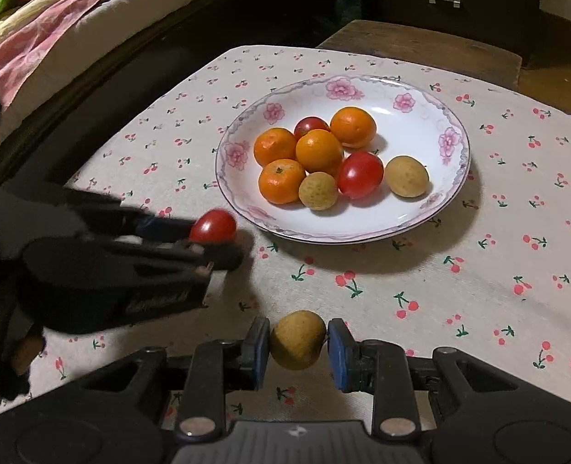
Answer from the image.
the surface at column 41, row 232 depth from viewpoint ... 12.8 centimetres.
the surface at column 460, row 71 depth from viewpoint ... 34.5 centimetres.
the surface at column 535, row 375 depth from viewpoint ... 14.3 centimetres.
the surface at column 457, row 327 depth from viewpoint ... 17.4 centimetres.
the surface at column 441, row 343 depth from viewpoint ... 17.1 centimetres.
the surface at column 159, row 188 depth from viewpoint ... 29.4 centimetres.
